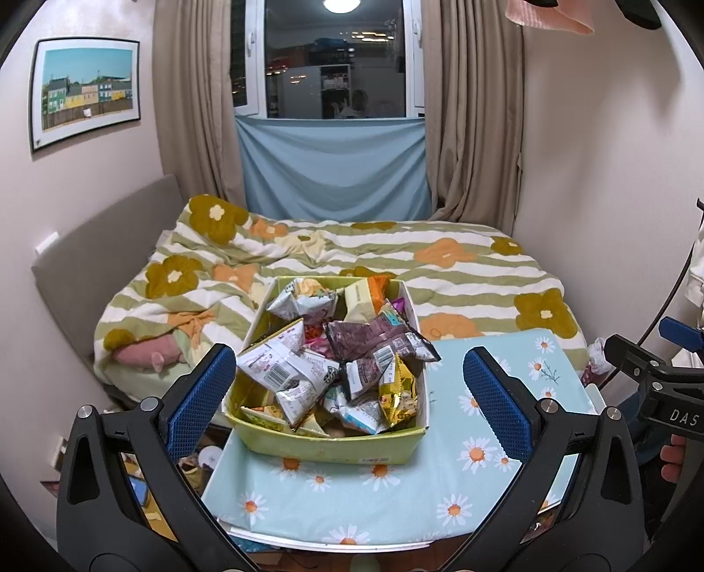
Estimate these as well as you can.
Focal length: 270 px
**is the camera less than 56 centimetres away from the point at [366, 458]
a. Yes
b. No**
a. Yes

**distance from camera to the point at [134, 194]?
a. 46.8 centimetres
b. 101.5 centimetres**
b. 101.5 centimetres

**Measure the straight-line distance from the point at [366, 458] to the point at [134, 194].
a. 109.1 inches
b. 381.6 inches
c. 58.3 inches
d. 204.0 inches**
c. 58.3 inches

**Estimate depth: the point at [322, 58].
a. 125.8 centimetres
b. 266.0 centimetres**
a. 125.8 centimetres

